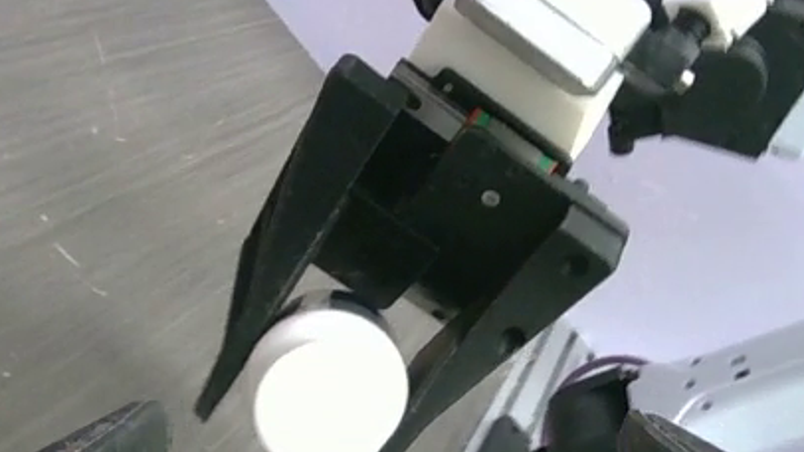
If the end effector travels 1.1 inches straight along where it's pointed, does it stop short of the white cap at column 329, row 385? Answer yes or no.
yes
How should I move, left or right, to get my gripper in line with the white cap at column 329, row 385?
left
